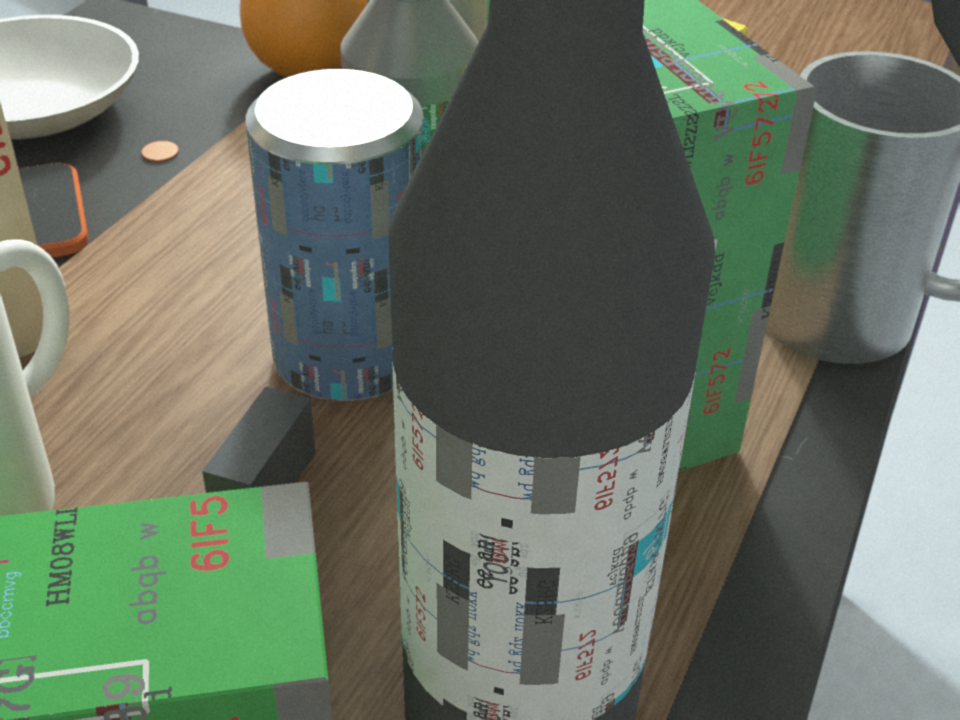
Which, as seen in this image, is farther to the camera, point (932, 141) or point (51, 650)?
point (932, 141)

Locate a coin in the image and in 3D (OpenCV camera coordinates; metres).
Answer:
(160,151), at (-0.171, -0.112, 0.672)

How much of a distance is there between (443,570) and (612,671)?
0.205 feet

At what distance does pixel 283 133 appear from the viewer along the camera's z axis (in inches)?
17.72

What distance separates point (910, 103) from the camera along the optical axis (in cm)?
53.5

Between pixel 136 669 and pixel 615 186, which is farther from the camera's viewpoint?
pixel 136 669

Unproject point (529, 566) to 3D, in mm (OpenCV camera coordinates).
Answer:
(12, 51, 311)

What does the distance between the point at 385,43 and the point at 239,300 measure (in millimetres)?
134

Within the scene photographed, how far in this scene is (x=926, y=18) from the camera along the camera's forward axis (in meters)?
0.818

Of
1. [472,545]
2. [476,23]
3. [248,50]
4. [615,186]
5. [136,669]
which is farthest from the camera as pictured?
[248,50]

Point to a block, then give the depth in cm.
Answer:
(265, 445), 45.9 cm

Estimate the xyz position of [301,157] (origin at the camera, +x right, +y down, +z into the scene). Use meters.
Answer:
(-0.063, -0.072, 0.444)

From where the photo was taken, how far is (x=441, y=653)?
34.8 cm

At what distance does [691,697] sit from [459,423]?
0.178 metres

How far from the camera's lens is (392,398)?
1.721 ft

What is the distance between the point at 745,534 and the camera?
47.3cm

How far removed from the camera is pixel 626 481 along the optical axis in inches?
11.75

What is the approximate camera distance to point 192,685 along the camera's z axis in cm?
33.7

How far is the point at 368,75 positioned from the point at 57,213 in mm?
212
